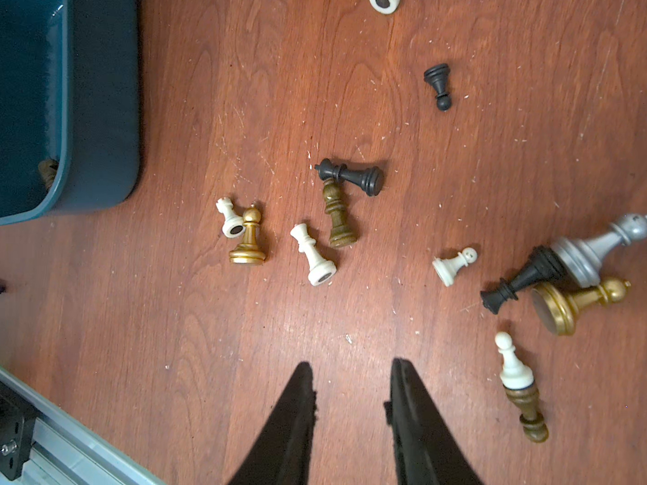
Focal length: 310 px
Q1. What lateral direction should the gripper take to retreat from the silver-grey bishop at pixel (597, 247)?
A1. Left.

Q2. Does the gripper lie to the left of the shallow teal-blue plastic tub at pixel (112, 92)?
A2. No.

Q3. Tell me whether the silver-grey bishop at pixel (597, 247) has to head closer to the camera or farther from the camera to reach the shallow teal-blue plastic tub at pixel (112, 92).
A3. Farther.

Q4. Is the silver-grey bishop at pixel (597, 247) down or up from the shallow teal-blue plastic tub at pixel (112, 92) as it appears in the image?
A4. Down.

